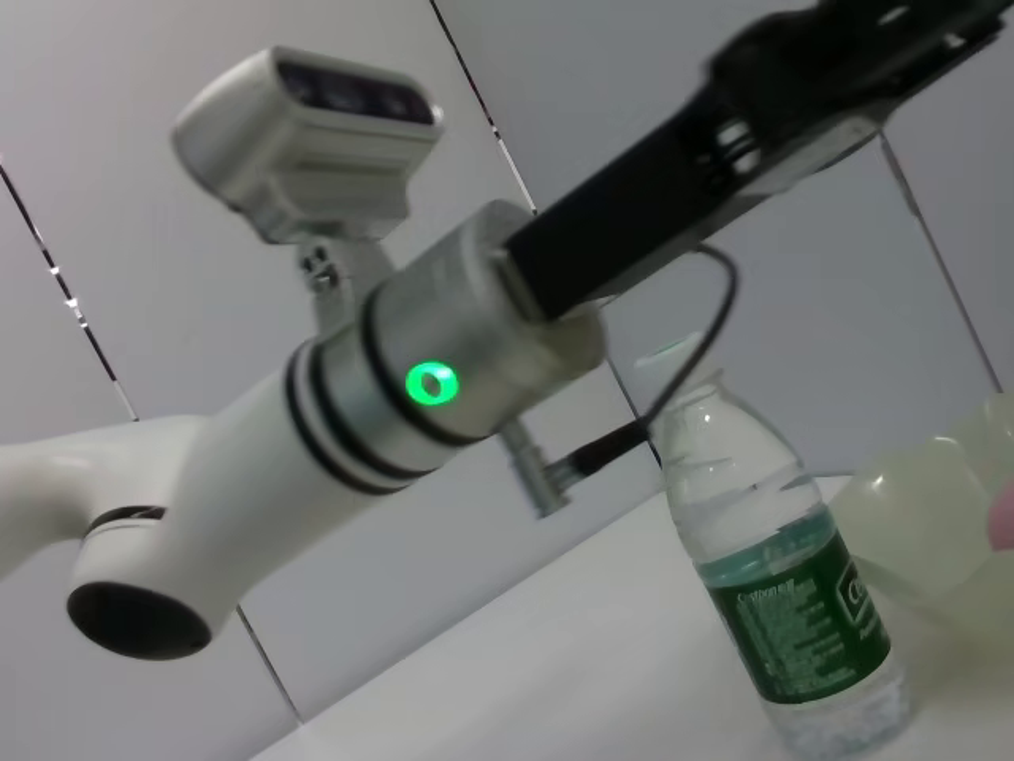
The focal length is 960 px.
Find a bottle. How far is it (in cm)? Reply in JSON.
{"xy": [754, 523], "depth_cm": 37.7}
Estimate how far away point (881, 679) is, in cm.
38.4
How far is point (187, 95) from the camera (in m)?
0.813
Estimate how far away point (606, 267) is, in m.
0.275
